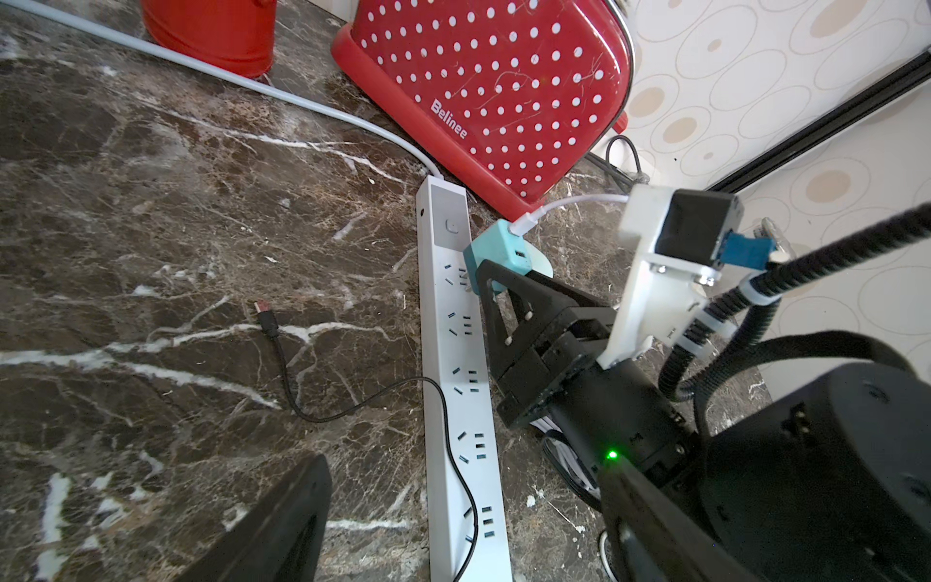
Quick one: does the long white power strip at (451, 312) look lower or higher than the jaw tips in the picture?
higher
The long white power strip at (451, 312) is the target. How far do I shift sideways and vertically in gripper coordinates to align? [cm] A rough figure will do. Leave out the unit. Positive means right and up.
(-1, -4)
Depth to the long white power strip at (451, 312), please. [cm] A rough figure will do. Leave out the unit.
26
